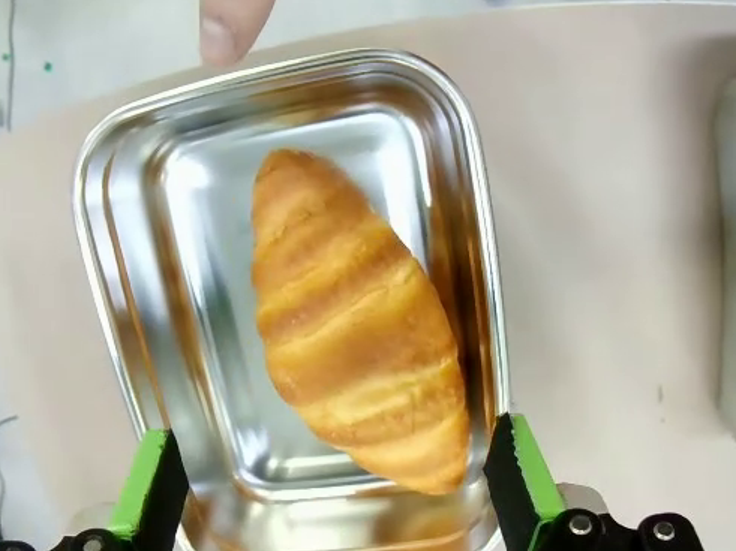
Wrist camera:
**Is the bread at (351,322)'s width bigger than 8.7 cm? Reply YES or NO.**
NO

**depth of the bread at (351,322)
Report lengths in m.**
Maybe 0.174 m.

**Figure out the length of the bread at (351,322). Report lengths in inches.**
That's around 4.5 in.

